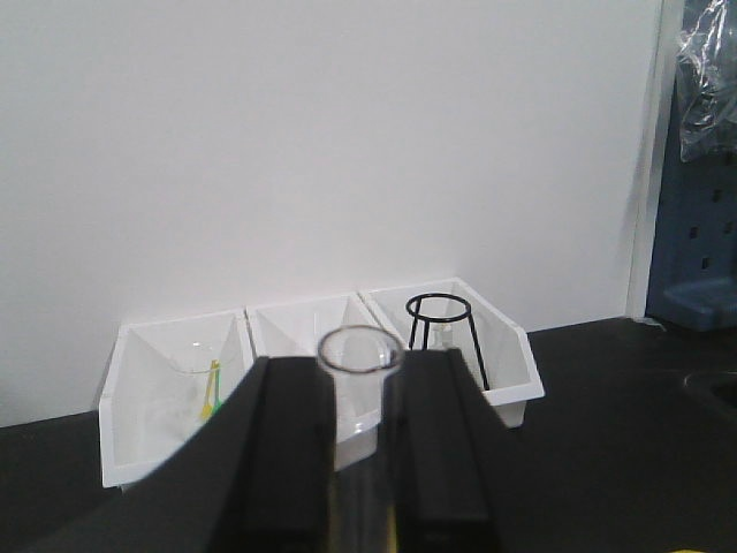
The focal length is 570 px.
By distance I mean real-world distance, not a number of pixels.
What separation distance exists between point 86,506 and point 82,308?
23.4cm

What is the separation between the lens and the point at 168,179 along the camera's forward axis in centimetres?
68.8

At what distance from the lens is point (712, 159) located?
2.843ft

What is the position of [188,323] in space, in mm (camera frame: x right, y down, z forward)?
(-216, 92, 736)

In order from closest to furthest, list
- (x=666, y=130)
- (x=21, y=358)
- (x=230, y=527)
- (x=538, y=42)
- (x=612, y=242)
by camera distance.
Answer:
1. (x=230, y=527)
2. (x=21, y=358)
3. (x=538, y=42)
4. (x=666, y=130)
5. (x=612, y=242)

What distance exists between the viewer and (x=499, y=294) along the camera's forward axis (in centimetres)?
87.3

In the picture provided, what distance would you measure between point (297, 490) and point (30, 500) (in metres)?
0.650

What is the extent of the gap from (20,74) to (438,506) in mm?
693

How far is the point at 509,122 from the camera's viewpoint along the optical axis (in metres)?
0.790

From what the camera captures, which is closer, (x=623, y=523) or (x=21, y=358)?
(x=623, y=523)

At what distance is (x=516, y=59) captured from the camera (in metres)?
0.765

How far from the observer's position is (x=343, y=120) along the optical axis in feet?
2.380

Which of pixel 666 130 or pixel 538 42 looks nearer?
pixel 538 42

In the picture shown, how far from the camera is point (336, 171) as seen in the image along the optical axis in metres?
0.743

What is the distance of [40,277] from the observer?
681 millimetres

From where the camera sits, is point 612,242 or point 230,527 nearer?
point 230,527

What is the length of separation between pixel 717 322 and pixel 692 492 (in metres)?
0.373

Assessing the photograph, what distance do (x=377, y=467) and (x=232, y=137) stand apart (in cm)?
63.7

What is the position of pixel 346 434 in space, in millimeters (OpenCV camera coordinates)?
(-2, 33, 103)

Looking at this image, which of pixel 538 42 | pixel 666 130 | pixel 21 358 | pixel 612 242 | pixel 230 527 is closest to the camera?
pixel 230 527

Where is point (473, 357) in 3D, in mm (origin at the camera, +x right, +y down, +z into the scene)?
(152, 135, 731)

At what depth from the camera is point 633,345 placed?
0.852 meters

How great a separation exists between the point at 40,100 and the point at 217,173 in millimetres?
201
